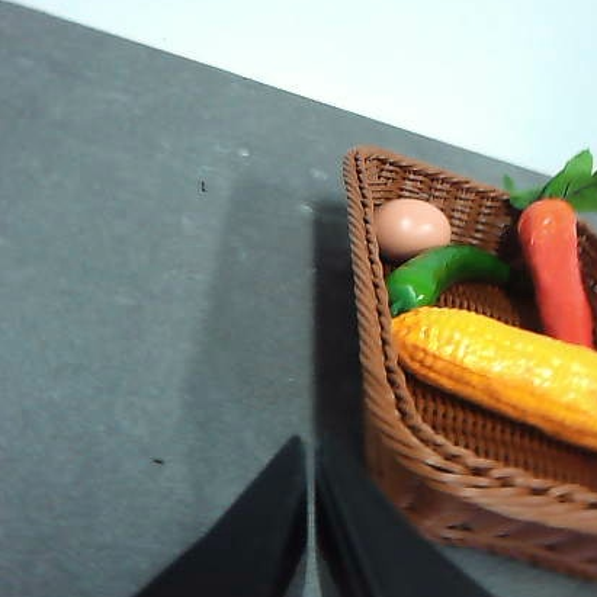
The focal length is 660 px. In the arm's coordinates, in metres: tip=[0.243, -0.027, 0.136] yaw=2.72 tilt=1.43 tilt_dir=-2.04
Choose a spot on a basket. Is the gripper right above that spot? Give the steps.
Basket: pixel (416, 455)
Where the gripper would land: below the picture
Offset right in the picture ≈ 0.055 m
Offset up in the picture ≈ 0.073 m
Picture right, in the arm's axes = (cos(yaw), sin(yaw)) = (cos(2.72), sin(2.72)) = (-0.912, 0.409)
Picture up, in the arm's axes = (-sin(yaw), cos(yaw)) = (-0.409, -0.912)
Move = offset right × picture right + offset up × picture up = 0.055 × (-0.912, 0.409) + 0.073 × (-0.409, -0.912) = (-0.080, -0.044) m
New position = tip + move = (0.243, -0.027) + (-0.080, -0.044) = (0.163, -0.071) m
Distance to move = √((-0.080)² + (-0.044)²) = 0.091 m
Lined up (within 0.02 m)? 0.091 ≥ 0.02, so no
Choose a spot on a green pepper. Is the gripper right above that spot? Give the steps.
Green pepper: pixel (439, 278)
Where the gripper would land: below the picture
Offset right in the picture ≈ 0.101 m
Offset up in the picture ≈ 0.249 m
Picture right, in the arm's axes = (cos(yaw), sin(yaw)) = (cos(2.72), sin(2.72)) = (-0.912, 0.409)
Picture up, in the arm's axes = (-sin(yaw), cos(yaw)) = (-0.409, -0.912)
Move = offset right × picture right + offset up × picture up = 0.101 × (-0.912, 0.409) + 0.249 × (-0.409, -0.912) = (-0.194, -0.186) m
New position = tip + move = (0.243, -0.027) + (-0.194, -0.186) = (0.049, -0.213) m
Distance to move = √((-0.194)² + (-0.186)²) = 0.269 m
Lined up (within 0.02 m)? 0.269 ≥ 0.02, so no
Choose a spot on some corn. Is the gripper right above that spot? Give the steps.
Corn: pixel (525, 376)
Where the gripper would land: below the picture
Offset right in the picture ≈ 0.127 m
Offset up in the picture ≈ 0.160 m
Picture right, in the arm's axes = (cos(yaw), sin(yaw)) = (cos(2.72), sin(2.72)) = (-0.912, 0.409)
Picture up, in the arm's axes = (-sin(yaw), cos(yaw)) = (-0.409, -0.912)
Move = offset right × picture right + offset up × picture up = 0.127 × (-0.912, 0.409) + 0.160 × (-0.409, -0.912) = (-0.181, -0.094) m
New position = tip + move = (0.243, -0.027) + (-0.181, -0.094) = (0.062, -0.121) m
Distance to move = √((-0.181)² + (-0.094)²) = 0.204 m
Lined up (within 0.02 m)? 0.204 ≥ 0.02, so no
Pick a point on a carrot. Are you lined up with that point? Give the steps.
Carrot: pixel (557, 272)
Where the gripper would land: below the picture
Offset right in the picture ≈ 0.181 m
Offset up in the picture ≈ 0.279 m
Picture right, in the arm's axes = (cos(yaw), sin(yaw)) = (cos(2.72), sin(2.72)) = (-0.912, 0.409)
Picture up, in the arm's axes = (-sin(yaw), cos(yaw)) = (-0.409, -0.912)
Move = offset right × picture right + offset up × picture up = 0.181 × (-0.912, 0.409) + 0.279 × (-0.409, -0.912) = (-0.279, -0.180) m
New position = tip + move = (0.243, -0.027) + (-0.279, -0.180) = (-0.036, -0.207) m
Distance to move = √((-0.279)² + (-0.180)²) = 0.332 m
Lined up (within 0.02 m)? 0.332 ≥ 0.02, so no
